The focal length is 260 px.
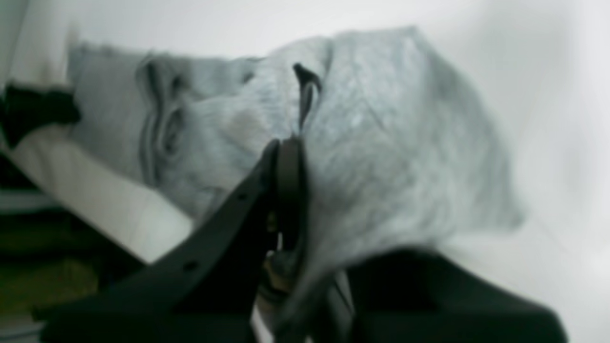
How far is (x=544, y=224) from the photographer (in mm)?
154

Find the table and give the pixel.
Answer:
[547, 95]

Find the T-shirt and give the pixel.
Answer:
(381, 142)

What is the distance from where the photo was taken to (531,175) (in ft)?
0.517

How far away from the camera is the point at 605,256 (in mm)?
142

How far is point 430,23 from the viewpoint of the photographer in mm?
185

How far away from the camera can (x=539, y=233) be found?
0.508 feet

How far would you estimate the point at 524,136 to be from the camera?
160mm
